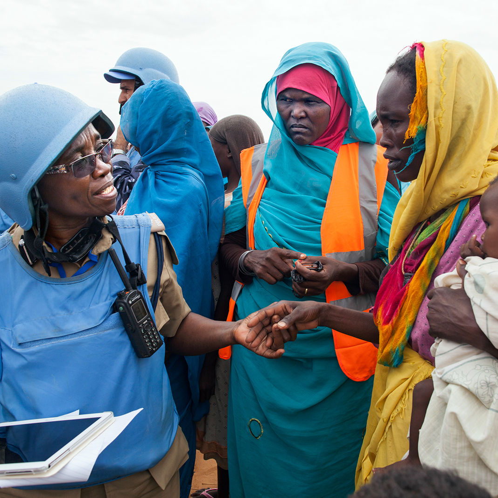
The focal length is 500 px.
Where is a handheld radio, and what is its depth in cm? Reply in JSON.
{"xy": [136, 315], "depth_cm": 100.8}
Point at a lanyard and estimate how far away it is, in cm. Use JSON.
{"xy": [80, 270], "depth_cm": 103.8}
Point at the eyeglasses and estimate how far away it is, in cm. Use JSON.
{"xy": [84, 163], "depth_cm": 102.2}
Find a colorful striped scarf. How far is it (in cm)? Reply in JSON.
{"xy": [412, 279], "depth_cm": 102.5}
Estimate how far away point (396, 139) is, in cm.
110.4
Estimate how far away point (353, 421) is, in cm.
148.6
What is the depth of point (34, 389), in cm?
94.3
